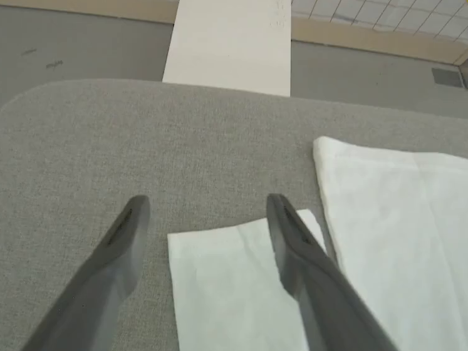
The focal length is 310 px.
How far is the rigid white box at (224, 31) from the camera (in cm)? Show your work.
Real span ≈ 22.4 cm
Edge pixels: (174, 26), (291, 39)
Span in pixels = √((291 − 174)² + (39 − 26)²) = 118 px
Distance from the camera = focal length × real span ÷ span in pixels = 310 × 22.4 ÷ 118 = 58.8 cm
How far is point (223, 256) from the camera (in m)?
0.209
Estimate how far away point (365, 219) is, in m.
0.219
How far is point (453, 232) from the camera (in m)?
0.215
